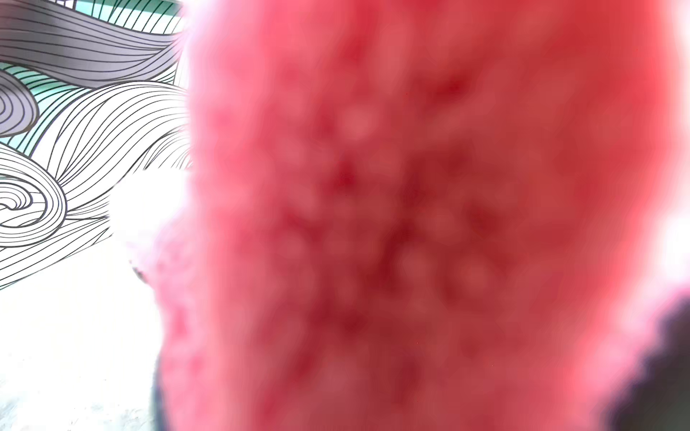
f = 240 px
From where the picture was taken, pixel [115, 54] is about 0.450 m away.
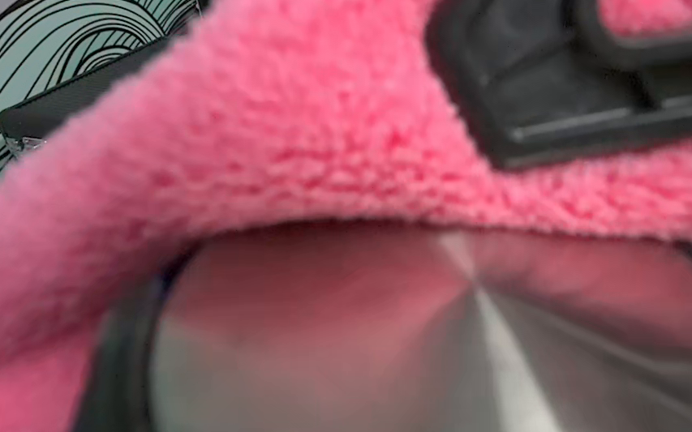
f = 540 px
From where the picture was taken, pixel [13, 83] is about 0.613 m away.
